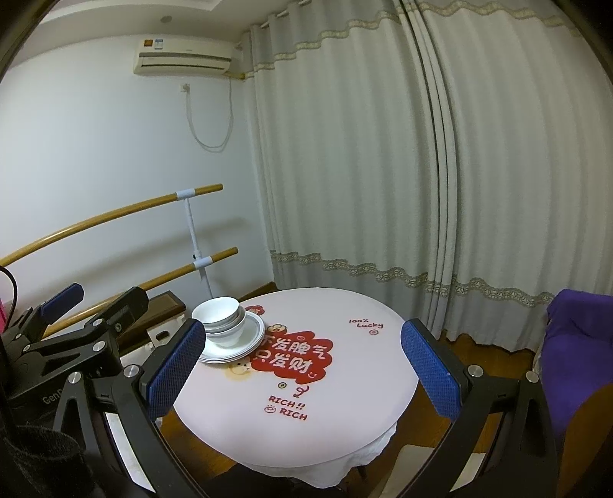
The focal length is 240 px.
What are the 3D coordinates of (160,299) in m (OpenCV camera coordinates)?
(-1.015, 0.337, 1.451)

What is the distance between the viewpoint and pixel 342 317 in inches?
24.61

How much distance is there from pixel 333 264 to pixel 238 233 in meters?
0.91

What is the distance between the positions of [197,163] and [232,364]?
169.3cm

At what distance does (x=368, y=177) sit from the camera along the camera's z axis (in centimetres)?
132.4

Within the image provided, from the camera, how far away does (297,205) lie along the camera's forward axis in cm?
175.7

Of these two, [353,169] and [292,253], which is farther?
[292,253]

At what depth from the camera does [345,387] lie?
400 millimetres

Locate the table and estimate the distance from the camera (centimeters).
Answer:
[345,402], 36.2 centimeters

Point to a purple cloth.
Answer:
(579, 345)

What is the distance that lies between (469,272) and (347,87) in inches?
51.87

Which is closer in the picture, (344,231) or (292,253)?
(344,231)

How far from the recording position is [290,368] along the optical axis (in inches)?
18.45

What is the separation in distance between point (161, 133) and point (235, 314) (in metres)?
1.66

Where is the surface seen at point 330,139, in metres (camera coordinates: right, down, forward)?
(0.186, -0.730, 1.395)

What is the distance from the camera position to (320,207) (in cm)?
162.5

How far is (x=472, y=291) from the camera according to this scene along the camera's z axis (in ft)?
3.60

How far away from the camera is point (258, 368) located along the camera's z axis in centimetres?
47.7

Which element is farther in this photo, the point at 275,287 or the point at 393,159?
the point at 275,287
